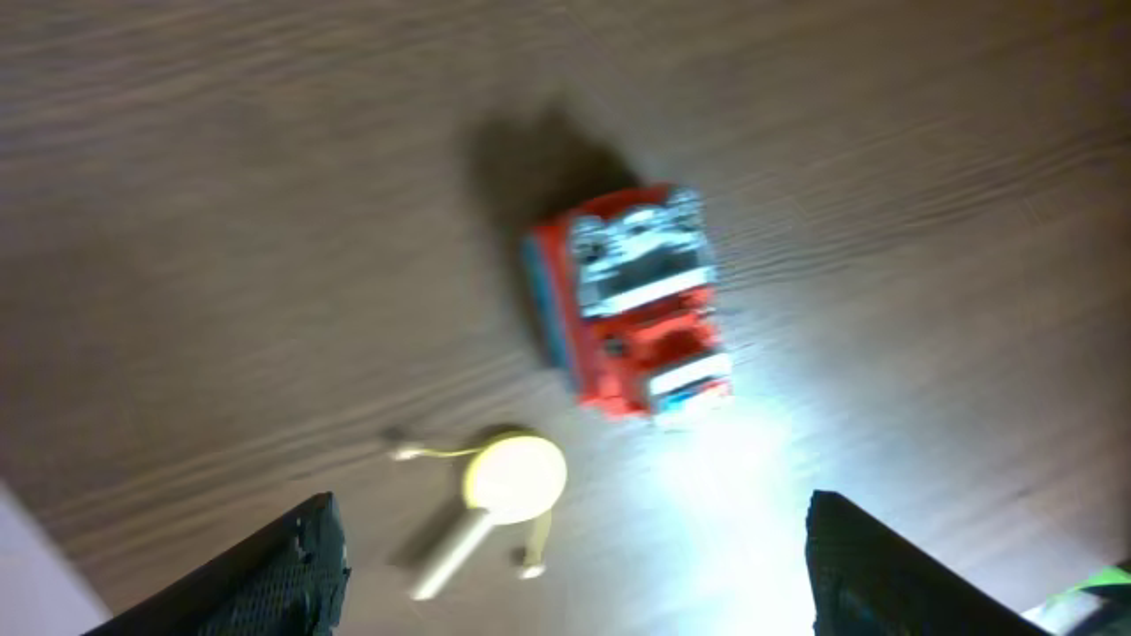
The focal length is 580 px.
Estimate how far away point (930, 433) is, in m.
0.392
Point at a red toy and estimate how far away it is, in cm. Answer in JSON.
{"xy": [619, 257], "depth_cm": 22.5}
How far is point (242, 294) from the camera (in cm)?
24.4
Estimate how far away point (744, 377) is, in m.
0.333
